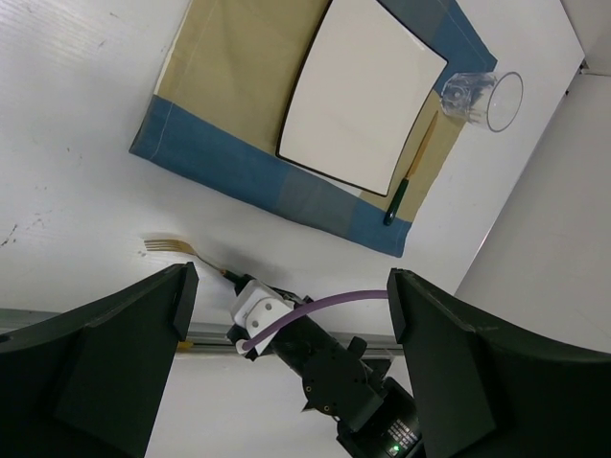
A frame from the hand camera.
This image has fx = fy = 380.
### Tell me the distance from the camera to the point at (183, 356).
50.2 centimetres

### how far is it the point at (268, 299) to the point at (464, 187)
52.8 centimetres

### At what distance from the camera does the point at (464, 187) appear?
72.1 centimetres

### Determine whether the point at (91, 277) is positioned at a distance of less than 87 centimetres from the camera.
yes

